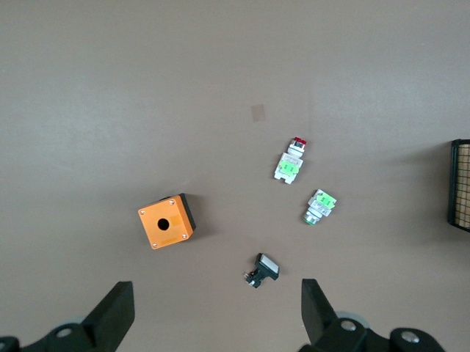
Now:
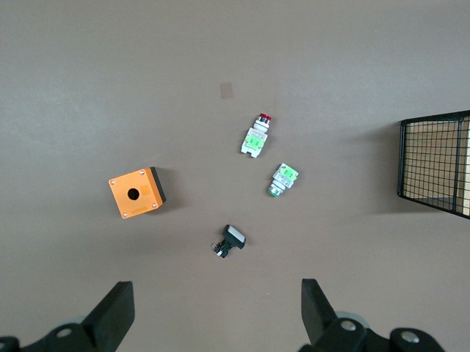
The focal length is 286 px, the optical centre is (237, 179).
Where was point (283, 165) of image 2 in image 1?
[319, 191]
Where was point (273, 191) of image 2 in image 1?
[309, 220]
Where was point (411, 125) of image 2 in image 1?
[464, 146]
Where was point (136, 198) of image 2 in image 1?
[166, 228]
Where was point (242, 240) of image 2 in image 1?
[276, 270]
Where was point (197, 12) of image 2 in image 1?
[227, 33]
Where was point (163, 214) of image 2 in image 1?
[193, 242]
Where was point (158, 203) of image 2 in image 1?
[189, 233]
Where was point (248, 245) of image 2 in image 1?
[282, 275]
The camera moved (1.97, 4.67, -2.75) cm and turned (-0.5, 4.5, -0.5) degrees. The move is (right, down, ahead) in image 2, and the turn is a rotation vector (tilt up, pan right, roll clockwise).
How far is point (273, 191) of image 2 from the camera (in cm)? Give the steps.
In image 1: (309, 220)
Lens distortion: small
Without the rotation = (309, 220) rotated by (0.5, -4.5, 0.5) degrees = (285, 217)
Shift in y = 217 - 191 = 26 px
Pixels from centre = 217 - 179 = 38 px
Depth = (focal length × move down - pixels from centre × move ahead) / shift = (286 × 4.67 - 38 × (-2.75)) / 26 = (1335.62 - (-104.5)) / 26 = 1440.12 / 26 = 55.4 cm
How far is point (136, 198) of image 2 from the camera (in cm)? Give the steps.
In image 1: (166, 228)
Lens distortion: small
Without the rotation = (166, 228) rotated by (0.5, -4.5, 0.5) degrees = (141, 226)
Shift in y = 226 - 198 = 28 px
Pixels from centre = 226 - 179 = 47 px
Depth = (focal length × move down - pixels from centre × move ahead) / shift = (286 × 4.67 - 47 × (-2.75)) / 28 = (1335.62 - (-129.25)) / 28 = 1464.87 / 28 = 52.3 cm
